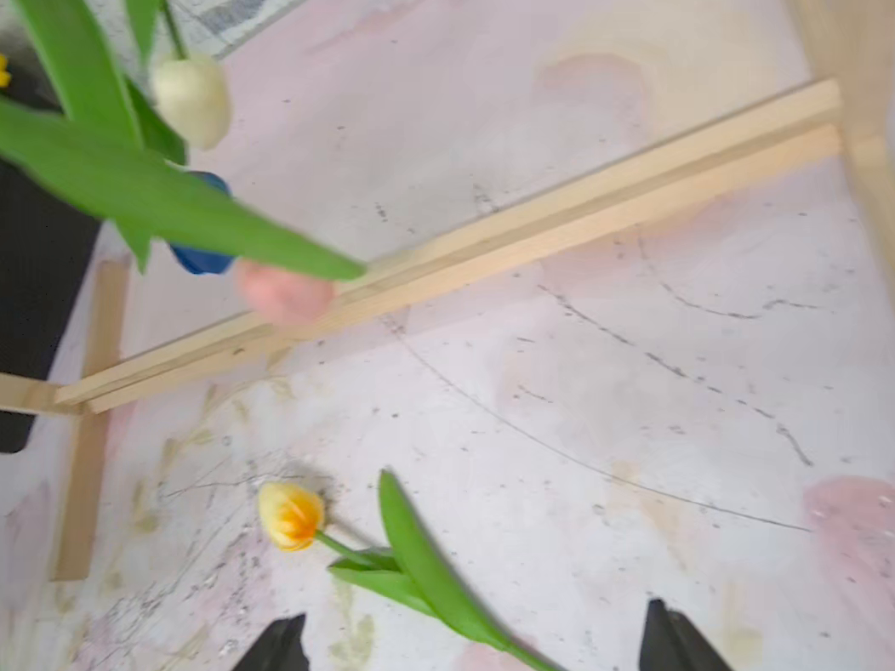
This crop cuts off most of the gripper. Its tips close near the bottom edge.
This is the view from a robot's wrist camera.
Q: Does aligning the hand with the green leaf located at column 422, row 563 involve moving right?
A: nope
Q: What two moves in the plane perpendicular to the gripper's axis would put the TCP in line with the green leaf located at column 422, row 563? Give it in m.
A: left 0.026 m / down 0.152 m
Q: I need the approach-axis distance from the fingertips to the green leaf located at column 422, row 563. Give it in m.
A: 0.152 m
